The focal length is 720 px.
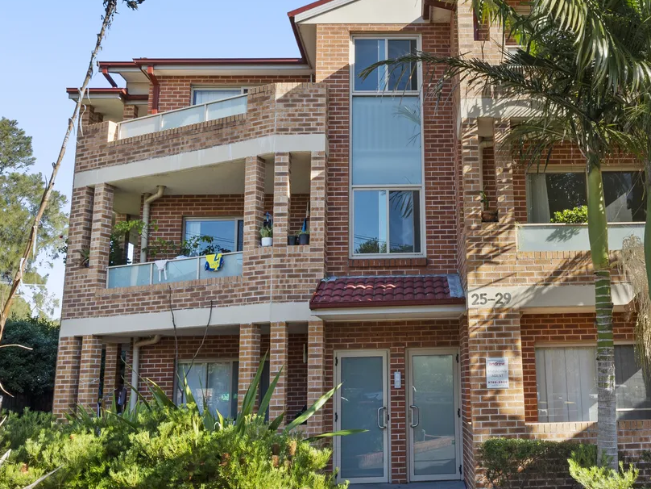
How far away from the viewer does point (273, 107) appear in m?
15.5

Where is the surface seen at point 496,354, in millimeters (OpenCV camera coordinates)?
(2889, 1827, 11689)

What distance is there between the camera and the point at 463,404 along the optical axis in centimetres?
1352

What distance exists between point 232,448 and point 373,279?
8.11 metres

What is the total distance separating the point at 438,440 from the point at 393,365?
1760 mm

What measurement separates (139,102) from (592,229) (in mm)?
14630

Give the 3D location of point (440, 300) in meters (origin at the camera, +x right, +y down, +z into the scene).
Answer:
(2.17, 1.02, 13.06)

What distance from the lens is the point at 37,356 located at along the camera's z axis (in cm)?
2459

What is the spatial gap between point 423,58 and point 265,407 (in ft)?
16.5

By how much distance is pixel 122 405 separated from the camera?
17753mm

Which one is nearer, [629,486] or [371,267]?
[629,486]

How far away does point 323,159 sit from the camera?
49.3 ft

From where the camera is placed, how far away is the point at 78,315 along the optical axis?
1673 cm

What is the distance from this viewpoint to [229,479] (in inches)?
253

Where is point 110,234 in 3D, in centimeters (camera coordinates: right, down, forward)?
(-479, -26, 1764)

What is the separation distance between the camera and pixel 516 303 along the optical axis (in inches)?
466

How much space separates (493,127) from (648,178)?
236 inches

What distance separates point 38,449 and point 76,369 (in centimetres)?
1004

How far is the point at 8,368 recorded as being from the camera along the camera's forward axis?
2371 centimetres

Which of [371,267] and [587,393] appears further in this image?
[371,267]

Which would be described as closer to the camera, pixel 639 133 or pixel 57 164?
pixel 57 164

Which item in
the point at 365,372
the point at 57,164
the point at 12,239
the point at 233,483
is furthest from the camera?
the point at 12,239

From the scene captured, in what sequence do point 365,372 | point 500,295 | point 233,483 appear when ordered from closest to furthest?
1. point 233,483
2. point 500,295
3. point 365,372
